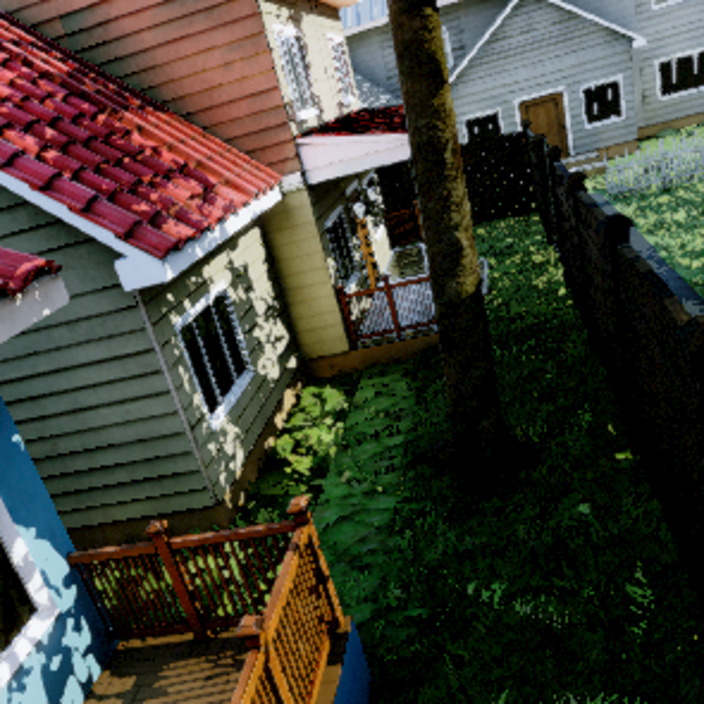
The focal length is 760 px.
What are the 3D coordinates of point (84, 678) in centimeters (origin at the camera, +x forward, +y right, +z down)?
(545, -203, 248)

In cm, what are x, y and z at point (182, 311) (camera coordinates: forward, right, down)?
(915, -200, -42)

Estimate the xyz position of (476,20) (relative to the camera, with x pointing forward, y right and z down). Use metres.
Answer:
(29.99, 4.48, -11.76)

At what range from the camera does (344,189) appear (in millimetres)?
15724

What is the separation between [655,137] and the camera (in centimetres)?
3015

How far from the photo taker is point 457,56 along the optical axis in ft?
99.9

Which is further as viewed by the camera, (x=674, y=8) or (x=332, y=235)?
(x=674, y=8)

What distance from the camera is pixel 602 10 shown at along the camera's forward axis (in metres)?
29.3

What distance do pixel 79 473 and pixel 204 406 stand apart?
5.62 ft

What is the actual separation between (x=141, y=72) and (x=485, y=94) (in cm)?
1785

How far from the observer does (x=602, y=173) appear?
26.3 metres

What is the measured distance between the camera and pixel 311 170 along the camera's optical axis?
1261 centimetres

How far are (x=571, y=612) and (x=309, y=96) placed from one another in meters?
10.9

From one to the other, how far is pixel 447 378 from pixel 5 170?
4.86 metres

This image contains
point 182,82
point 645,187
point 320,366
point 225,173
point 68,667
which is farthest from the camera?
point 645,187

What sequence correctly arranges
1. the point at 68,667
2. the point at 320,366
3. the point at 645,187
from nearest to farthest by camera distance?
the point at 68,667 → the point at 320,366 → the point at 645,187

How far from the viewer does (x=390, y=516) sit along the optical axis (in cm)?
838

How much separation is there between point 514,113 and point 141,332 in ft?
73.9

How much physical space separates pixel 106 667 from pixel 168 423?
337cm

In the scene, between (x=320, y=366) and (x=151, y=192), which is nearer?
(x=151, y=192)

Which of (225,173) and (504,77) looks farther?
(504,77)

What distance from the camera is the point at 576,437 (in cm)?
911

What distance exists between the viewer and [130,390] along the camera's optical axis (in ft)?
28.1
